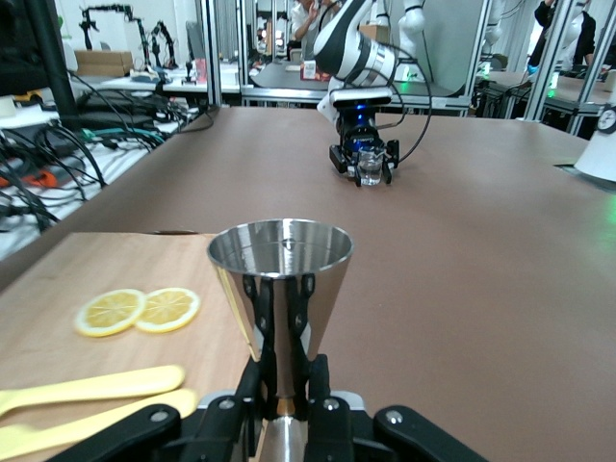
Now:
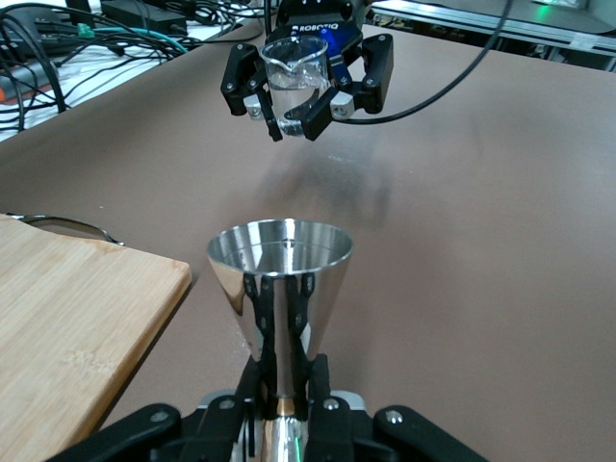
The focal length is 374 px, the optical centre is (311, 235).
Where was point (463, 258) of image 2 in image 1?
[413, 215]
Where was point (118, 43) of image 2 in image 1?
[112, 140]
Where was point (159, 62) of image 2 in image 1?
[147, 150]
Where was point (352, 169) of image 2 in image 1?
[327, 187]
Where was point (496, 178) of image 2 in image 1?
[415, 179]
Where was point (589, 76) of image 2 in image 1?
[449, 121]
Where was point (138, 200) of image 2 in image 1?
[203, 220]
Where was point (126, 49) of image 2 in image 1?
[118, 144]
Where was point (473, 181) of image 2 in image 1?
[402, 182]
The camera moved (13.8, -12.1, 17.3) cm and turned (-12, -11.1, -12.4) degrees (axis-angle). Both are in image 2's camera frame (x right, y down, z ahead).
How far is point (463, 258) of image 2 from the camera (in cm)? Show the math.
In image 1: (413, 215)
Lens distortion: small
With the camera's turn undone = (413, 215) rotated by (12, 11.1, 12.4) degrees = (512, 164)
Disparity in y = 164 - 258 = -94 px
Pixels from centre = 164 - 235 = -71 px
Depth = (focal length * move down - pixels from centre * move ahead) / disparity = (374 * (-12.1) - (-71) * 17.3) / (-94) = (-4525.4 - (-1228.3)) / (-94) = -3297.1 / (-94) = 35.1 cm
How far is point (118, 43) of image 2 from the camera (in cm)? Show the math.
In image 1: (112, 140)
Lens distortion: small
With the camera's turn undone = (112, 140) rotated by (12, 11.1, 12.4) degrees = (217, 27)
Disparity in x = 217 - 118 = 99 px
Pixels from centre = 217 - 311 = -94 px
Depth = (focal length * move right - pixels from centre * move ahead) / disparity = (374 * 13.8 - (-94) * 17.3) / 99 = (5161.2 - (-1626.2)) / 99 = 6787.4 / 99 = 68.6 cm
